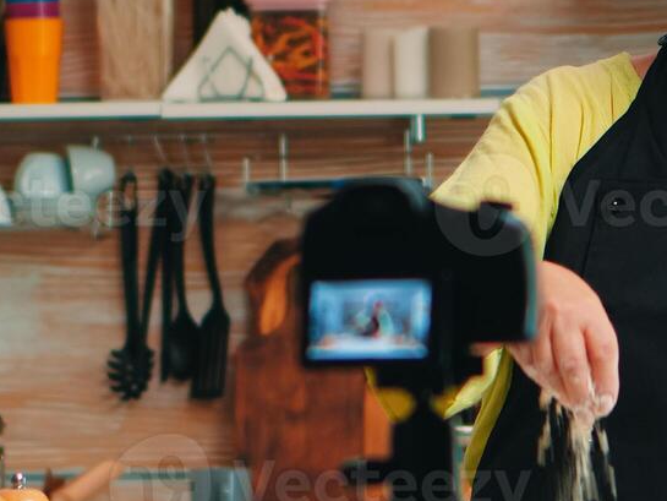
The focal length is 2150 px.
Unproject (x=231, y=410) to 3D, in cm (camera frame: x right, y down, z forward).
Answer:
(-17, 27, 369)

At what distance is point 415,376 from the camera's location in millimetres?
917

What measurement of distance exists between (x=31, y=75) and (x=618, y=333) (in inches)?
73.1

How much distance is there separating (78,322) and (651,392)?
1.95 metres

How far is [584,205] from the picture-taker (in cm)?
198

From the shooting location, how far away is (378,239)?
927 mm

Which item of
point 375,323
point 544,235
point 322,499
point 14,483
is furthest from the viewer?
point 322,499

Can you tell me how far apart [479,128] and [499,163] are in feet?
5.72

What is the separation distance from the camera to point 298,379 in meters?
3.55

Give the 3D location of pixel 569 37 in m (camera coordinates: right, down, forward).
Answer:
(0.40, -0.36, 3.65)

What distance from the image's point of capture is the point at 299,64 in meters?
3.61

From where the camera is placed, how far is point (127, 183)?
147 inches

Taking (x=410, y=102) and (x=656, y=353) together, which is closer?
(x=656, y=353)

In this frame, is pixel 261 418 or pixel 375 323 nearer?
pixel 375 323

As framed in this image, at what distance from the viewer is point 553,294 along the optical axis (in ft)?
5.06

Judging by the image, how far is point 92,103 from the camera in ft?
11.9

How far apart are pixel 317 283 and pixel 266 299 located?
2.68m

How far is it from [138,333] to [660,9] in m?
1.05

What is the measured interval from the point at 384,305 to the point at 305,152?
2803 mm

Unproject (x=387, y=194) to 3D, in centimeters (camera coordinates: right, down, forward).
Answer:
(2, -2, 92)

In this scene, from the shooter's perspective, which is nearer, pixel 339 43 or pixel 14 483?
pixel 14 483

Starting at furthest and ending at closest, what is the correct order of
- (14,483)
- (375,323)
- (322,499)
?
1. (322,499)
2. (14,483)
3. (375,323)

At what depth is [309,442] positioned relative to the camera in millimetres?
3528
